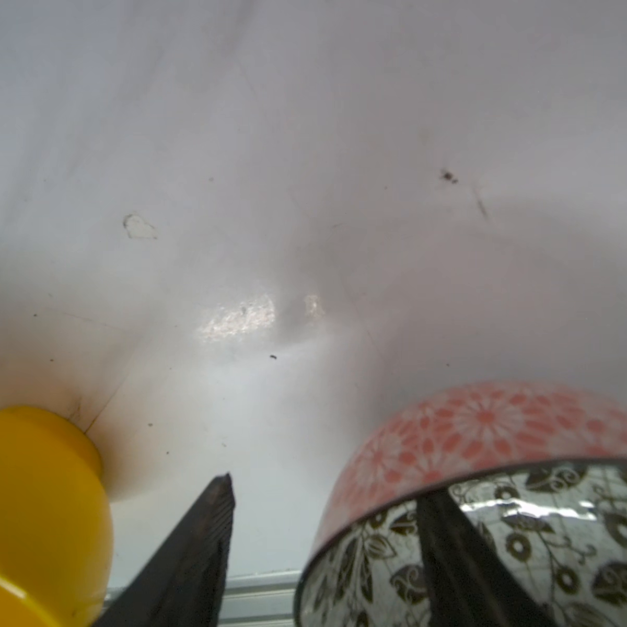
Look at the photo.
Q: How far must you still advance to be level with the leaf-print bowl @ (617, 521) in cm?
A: 0.8 centimeters
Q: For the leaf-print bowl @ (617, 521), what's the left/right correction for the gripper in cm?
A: 9.7 centimeters right
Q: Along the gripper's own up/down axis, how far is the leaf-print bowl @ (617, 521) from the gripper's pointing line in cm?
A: 2.4 centimeters down
